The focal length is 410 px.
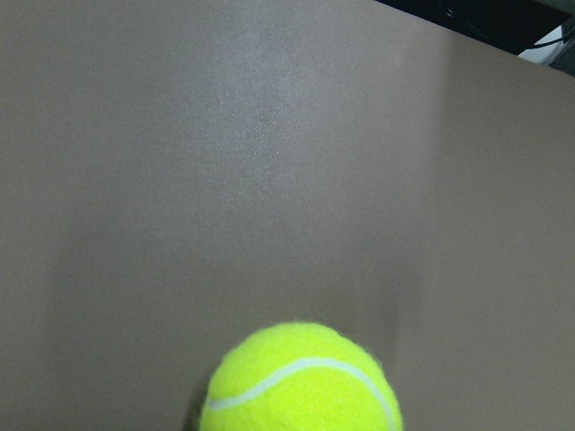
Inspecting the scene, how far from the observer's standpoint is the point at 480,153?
0.770ft

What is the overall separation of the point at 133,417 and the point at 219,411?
0.049 metres

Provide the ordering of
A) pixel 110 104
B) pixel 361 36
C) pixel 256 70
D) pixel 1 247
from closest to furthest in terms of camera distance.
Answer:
1. pixel 1 247
2. pixel 110 104
3. pixel 256 70
4. pixel 361 36

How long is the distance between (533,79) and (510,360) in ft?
0.555

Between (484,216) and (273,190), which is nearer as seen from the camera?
(273,190)

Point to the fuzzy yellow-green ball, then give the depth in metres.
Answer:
(301, 382), 0.136 metres

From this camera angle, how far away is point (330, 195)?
20.6 centimetres

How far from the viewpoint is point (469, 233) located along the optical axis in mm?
222

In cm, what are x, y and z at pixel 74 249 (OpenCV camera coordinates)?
(-8.8, 1.5, 17.1)

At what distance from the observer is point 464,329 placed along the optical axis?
208mm

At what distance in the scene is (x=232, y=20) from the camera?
0.210m

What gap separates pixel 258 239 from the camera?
19.2 cm

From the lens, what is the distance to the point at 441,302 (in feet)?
0.683

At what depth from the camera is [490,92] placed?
24.5cm

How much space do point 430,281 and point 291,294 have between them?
2.87 inches

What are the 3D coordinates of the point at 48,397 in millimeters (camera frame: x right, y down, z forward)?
(-92, 71, 158)

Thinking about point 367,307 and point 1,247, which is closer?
point 1,247

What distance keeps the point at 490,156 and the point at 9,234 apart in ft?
0.792
